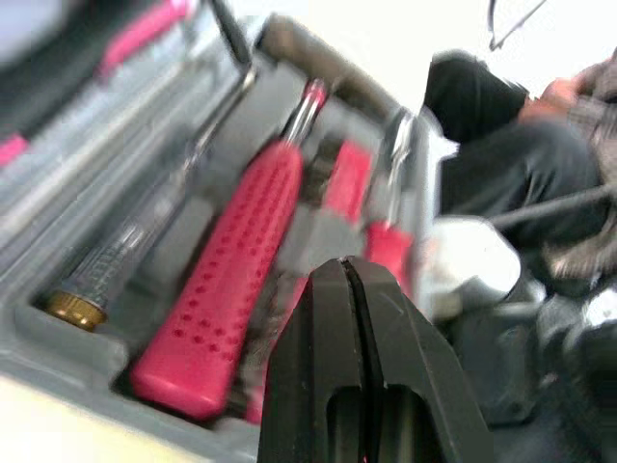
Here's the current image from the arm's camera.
- What's the distance from my viewpoint to point 42,209?
- about 3.6 in
- Say how far point 42,209 is from point 191,25.
- about 3.7 in
- I need to know which is nearer the camera, point 173,381 or point 243,189.
- point 173,381
- Is it point 279,38 or point 108,40 that's farther from the camera?
- point 279,38
- How far are point 279,38 and point 243,189 from each other?
- about 3.8 in
- Point 211,237 is less than 1.9 in from camera, true?
- no
- How far from the camera would you say point 191,25 is?
- about 5.7 in
